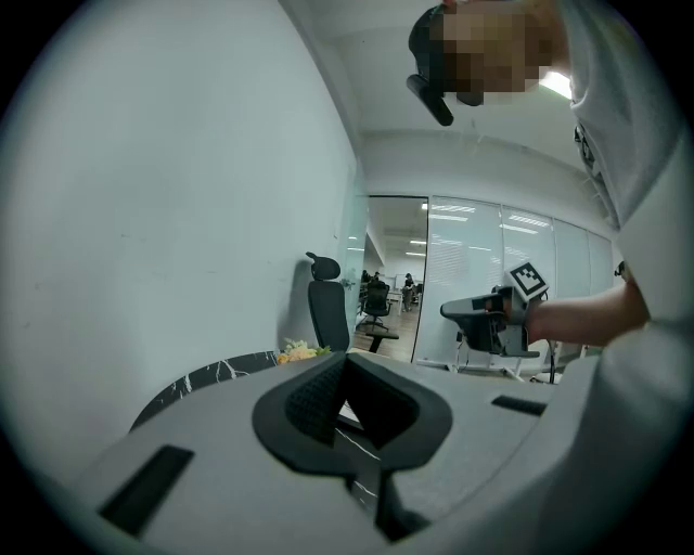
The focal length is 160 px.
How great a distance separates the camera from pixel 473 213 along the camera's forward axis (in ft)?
6.237

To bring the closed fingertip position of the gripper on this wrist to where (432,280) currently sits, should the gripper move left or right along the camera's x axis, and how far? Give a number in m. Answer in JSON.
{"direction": "right", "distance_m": 1.111}

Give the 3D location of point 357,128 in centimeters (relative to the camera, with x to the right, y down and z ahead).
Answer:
(13.6, -222.0, 197.4)

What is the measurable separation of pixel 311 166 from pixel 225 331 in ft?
3.388

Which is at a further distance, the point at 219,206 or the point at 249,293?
the point at 249,293

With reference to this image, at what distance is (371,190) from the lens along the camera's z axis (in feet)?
7.442

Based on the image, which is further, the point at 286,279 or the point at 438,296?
the point at 438,296

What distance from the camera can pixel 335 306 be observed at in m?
1.050

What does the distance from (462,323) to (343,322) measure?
92.0 cm

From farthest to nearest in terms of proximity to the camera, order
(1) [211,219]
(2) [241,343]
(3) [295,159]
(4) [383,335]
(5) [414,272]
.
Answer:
(5) [414,272] → (4) [383,335] → (3) [295,159] → (2) [241,343] → (1) [211,219]

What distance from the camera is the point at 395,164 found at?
216.6cm

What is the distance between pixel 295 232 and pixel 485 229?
244.7 centimetres

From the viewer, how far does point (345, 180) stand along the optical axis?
1.512m

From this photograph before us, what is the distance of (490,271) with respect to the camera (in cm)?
182.3

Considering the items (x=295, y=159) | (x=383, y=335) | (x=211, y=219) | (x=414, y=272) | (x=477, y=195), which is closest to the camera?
(x=211, y=219)

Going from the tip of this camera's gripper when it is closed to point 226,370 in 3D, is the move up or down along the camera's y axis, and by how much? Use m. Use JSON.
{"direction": "down", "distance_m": 0.244}

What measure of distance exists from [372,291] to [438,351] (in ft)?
6.197

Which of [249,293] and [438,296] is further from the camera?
[438,296]

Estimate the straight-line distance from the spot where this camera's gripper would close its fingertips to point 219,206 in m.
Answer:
0.629

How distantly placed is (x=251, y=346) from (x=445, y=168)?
2.976 m

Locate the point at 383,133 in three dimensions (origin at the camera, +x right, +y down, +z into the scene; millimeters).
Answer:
(563, -2284, 2119)

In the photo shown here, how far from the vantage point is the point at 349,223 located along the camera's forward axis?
1631mm

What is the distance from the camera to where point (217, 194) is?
16.92 inches

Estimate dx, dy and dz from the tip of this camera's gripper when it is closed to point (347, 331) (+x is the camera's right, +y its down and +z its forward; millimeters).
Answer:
(-13, 351, 1043)

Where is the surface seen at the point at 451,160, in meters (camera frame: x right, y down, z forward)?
(1.552, -1.727, 1.923)

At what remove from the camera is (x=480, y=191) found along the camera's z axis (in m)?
1.828

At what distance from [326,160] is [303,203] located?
1.635 feet
